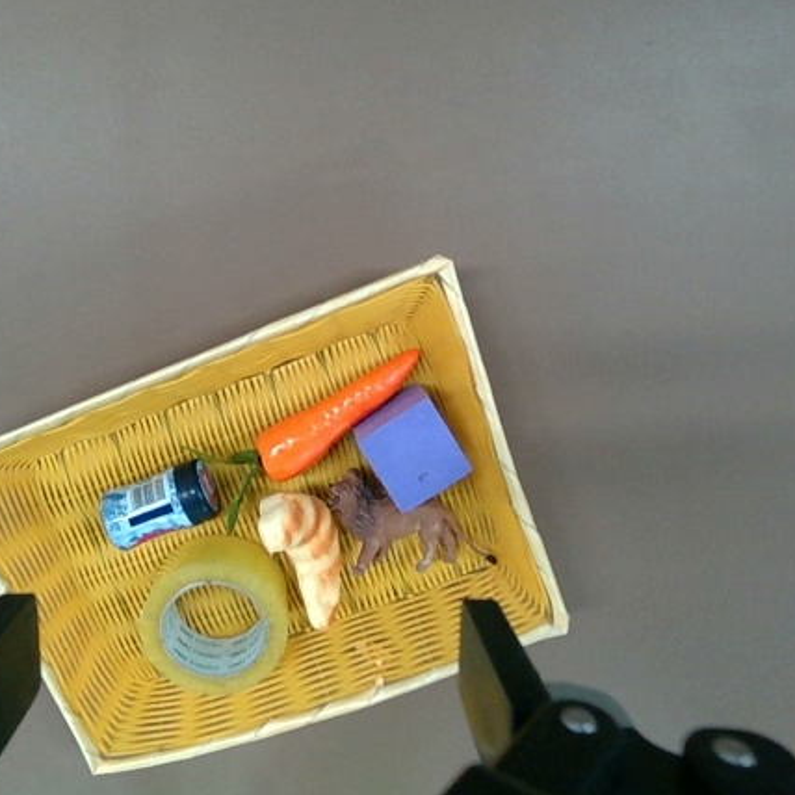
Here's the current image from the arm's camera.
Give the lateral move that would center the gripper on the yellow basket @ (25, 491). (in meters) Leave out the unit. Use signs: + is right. -0.203
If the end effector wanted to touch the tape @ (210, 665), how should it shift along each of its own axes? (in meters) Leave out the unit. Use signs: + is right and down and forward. -0.058, 0.228, 0.371
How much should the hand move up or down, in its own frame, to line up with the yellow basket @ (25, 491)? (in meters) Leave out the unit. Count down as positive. 0.093
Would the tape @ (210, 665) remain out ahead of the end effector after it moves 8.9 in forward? Yes
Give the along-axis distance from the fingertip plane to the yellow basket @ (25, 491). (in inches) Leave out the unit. 15.3
